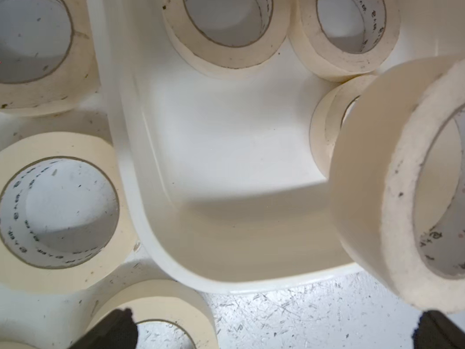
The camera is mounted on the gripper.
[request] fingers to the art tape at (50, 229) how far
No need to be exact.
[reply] That's about 0.25 metres.
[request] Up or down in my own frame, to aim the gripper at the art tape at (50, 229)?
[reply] The gripper should go down.
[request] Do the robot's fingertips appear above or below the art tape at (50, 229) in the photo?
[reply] In the photo, the robot's fingertips are below the art tape at (50, 229).
